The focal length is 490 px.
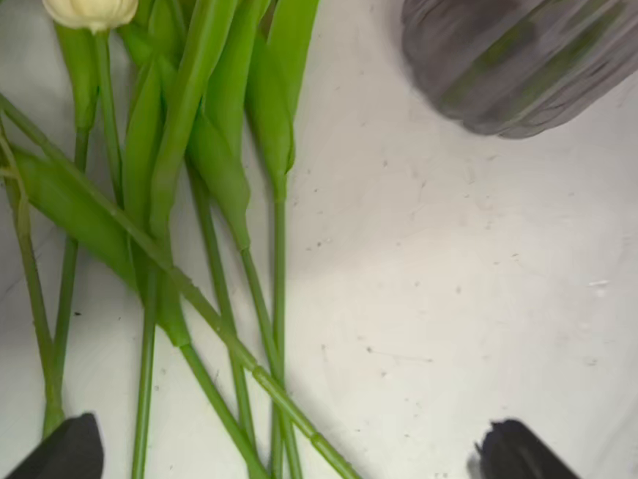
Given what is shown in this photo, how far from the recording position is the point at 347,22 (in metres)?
0.242

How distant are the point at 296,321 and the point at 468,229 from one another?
0.095 m

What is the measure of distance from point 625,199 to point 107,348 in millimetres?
266

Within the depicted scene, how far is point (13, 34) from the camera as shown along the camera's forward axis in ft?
0.682

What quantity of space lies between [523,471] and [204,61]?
0.541 ft

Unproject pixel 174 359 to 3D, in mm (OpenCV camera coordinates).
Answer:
(-61, 46, 214)

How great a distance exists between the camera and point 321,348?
22.7 cm

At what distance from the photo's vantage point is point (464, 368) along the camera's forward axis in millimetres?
241

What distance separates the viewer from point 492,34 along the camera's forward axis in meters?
0.188

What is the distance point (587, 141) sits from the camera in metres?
0.268

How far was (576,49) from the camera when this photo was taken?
0.558 ft

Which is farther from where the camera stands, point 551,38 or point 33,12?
point 33,12

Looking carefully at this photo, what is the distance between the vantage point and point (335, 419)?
8.92 inches

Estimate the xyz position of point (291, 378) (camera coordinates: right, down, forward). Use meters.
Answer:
(-0.012, 0.055, 0.224)

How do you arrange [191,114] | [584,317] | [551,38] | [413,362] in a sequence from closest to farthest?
[551,38]
[191,114]
[413,362]
[584,317]

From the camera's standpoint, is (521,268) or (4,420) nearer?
(4,420)

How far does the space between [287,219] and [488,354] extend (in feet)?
0.366

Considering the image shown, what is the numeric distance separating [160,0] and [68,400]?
0.533ft

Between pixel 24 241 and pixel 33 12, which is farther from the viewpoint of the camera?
pixel 33 12

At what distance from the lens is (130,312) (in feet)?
0.692

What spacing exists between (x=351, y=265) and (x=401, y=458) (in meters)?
0.080

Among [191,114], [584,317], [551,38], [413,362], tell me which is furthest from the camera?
[584,317]

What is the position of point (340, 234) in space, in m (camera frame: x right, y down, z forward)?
(0.009, -0.003, 0.233)
